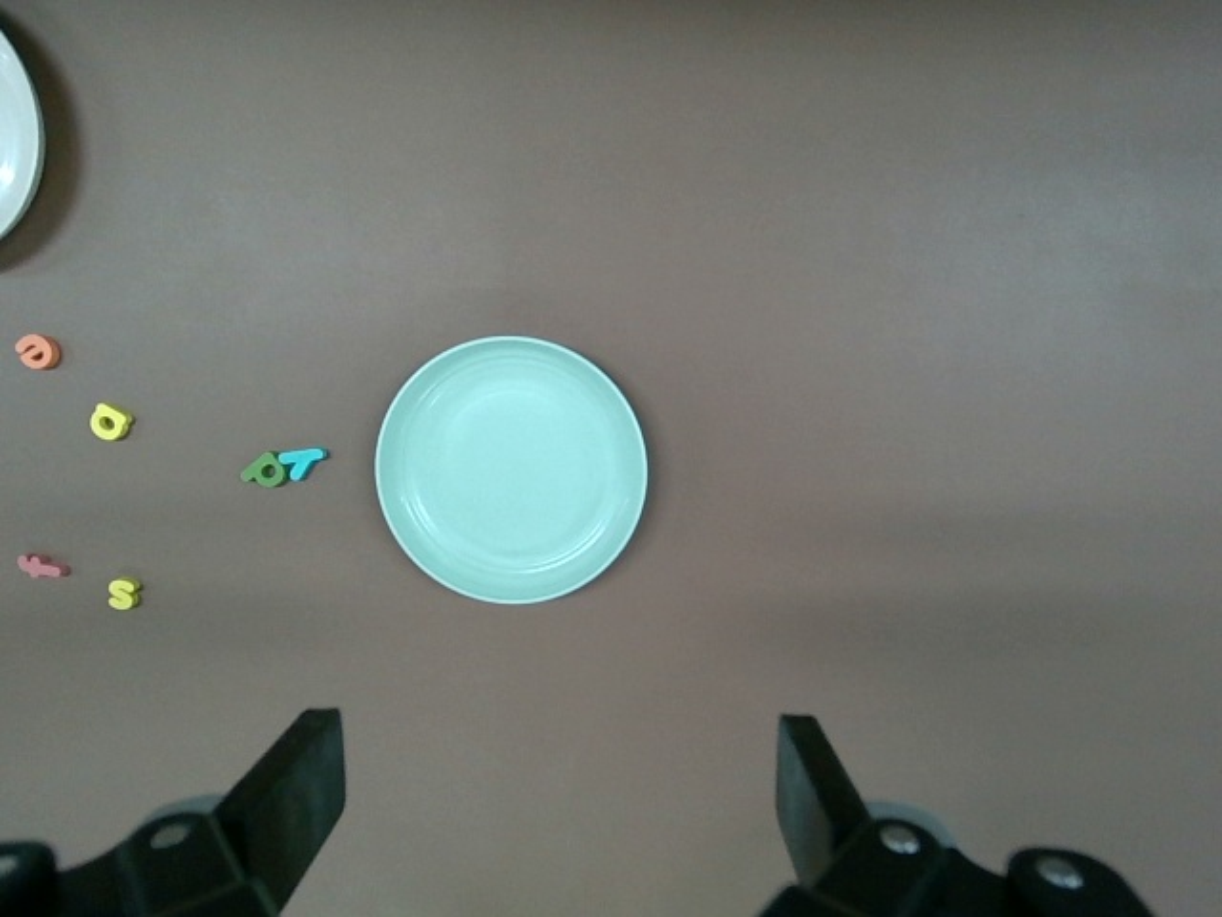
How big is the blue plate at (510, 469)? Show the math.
True span ~ 19.8 cm
Edges: (375, 469), (646, 469)
Span in the image = 646 - 375 = 271 px
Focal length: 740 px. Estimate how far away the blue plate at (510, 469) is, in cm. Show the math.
Depth = focal length * true span / span in the image = 740 * 19.8 / 271 = 54.1 cm
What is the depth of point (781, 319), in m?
0.543
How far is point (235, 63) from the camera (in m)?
0.524
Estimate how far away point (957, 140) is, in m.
0.522
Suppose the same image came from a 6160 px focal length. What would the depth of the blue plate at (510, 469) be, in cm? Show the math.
Depth = focal length * true span / span in the image = 6160 * 19.8 / 271 = 450.1 cm
